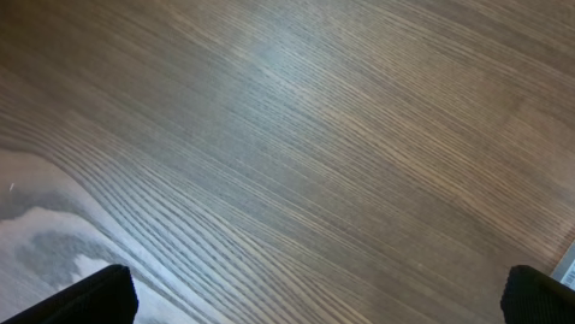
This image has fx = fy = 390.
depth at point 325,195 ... 0.335 m
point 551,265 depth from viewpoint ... 0.295 m
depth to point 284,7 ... 0.341 m
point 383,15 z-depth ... 0.322 m
